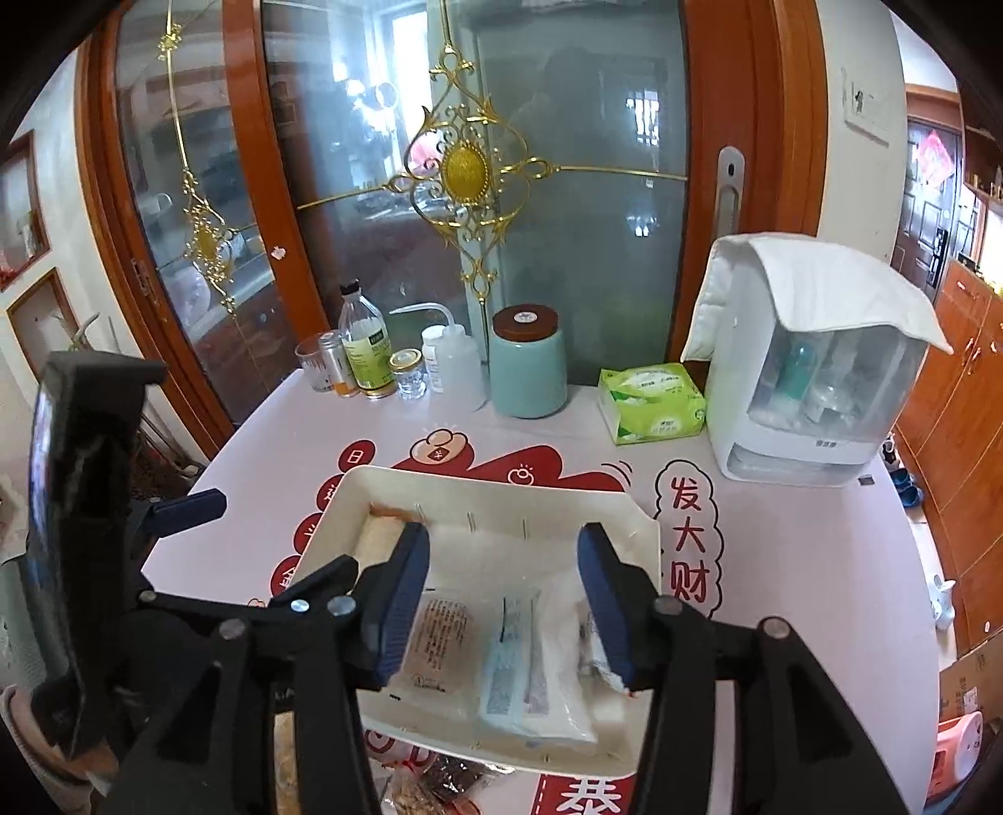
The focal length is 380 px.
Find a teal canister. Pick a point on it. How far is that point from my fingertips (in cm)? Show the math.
Where the fingertips would meet: pixel (505, 536), depth ≈ 12.9 cm
Teal canister: pixel (527, 340), depth ≈ 47.3 cm
Forward = object depth - fingertip depth = 47.3 - 12.9 = 34.4 cm
Right of the fingertips ≈ 3.0 cm
Down from the fingertips ≈ -14.9 cm
Total distance = √(forward² + right² + down²) = √(34.4² + 3.0² + (-14.9)²) = 37.6 cm
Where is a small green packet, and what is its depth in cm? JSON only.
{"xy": [656, 403], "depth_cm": 46.1}
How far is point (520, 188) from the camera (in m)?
0.439
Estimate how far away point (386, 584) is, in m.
0.087
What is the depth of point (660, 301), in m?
0.510
